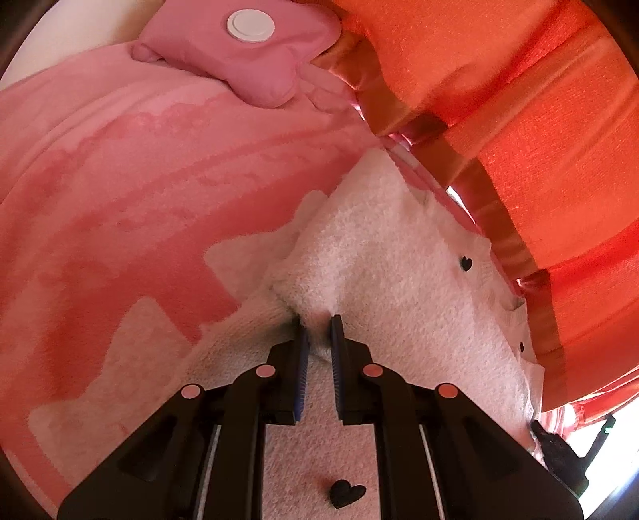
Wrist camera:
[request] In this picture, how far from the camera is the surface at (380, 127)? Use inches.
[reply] about 11.0 inches
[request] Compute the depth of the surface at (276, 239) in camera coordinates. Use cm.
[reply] about 14.7 centimeters
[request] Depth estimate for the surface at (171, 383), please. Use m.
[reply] about 0.084 meters
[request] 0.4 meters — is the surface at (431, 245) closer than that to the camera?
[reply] yes
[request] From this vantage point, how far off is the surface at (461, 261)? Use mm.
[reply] about 238 millimeters
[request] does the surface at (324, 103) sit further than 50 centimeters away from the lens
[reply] no
